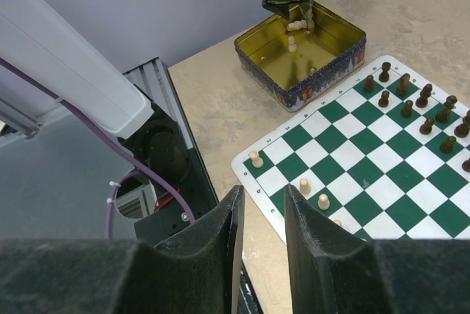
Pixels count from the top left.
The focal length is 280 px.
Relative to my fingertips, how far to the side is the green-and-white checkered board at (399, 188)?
18.0 cm right.

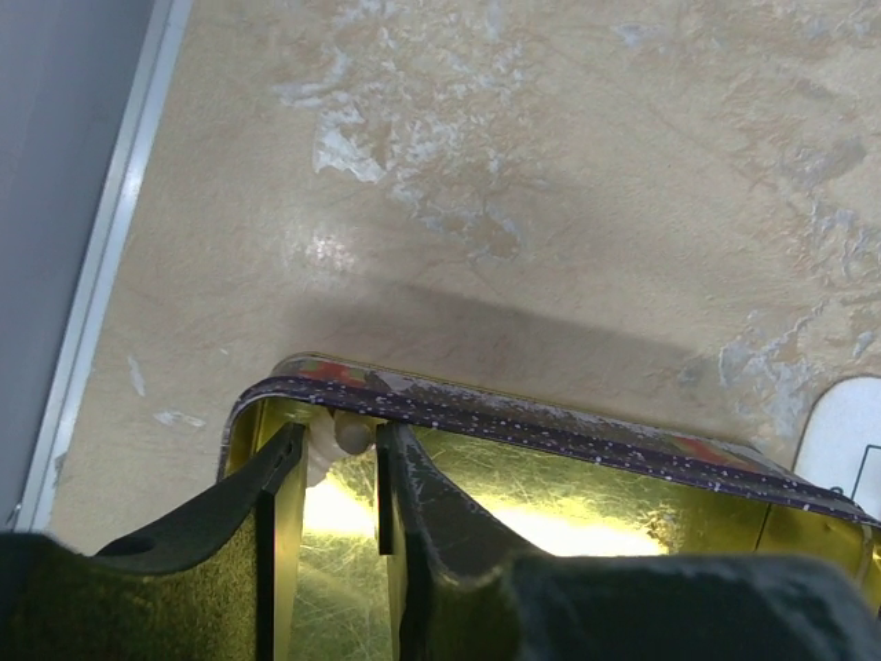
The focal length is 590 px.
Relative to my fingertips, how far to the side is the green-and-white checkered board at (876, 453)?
17.0 cm right.

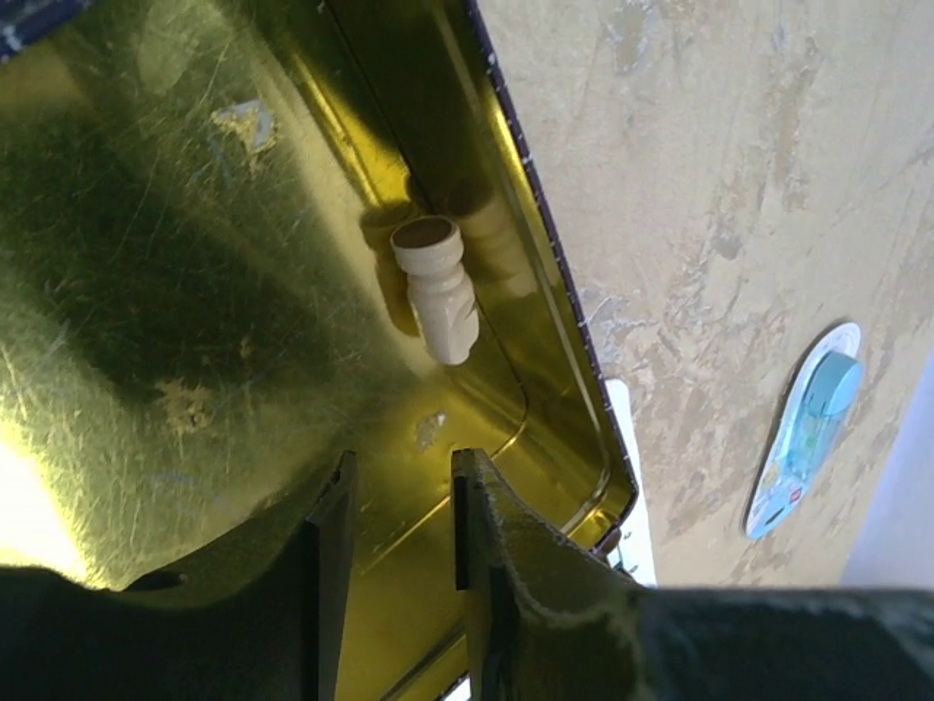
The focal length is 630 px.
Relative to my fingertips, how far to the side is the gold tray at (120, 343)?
5.9 cm left.

